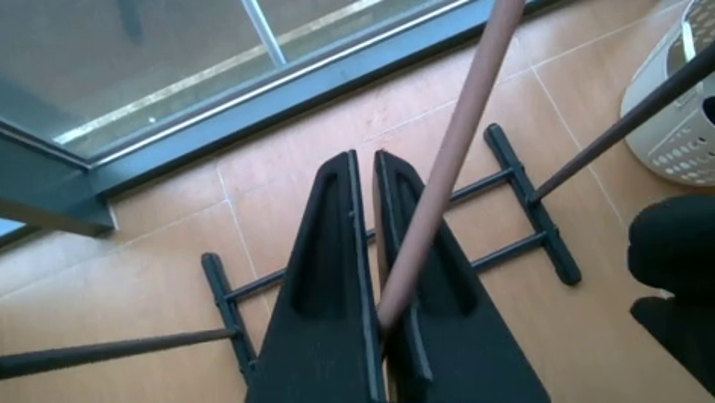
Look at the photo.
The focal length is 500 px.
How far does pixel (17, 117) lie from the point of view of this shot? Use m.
~0.952 m
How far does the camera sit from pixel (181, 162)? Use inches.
~48.3 in
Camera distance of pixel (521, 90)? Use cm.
~121.5 cm
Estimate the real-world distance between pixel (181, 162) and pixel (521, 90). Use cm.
~86.3 cm
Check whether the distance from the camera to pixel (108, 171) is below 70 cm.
no
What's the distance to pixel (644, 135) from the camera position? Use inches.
~42.4 in
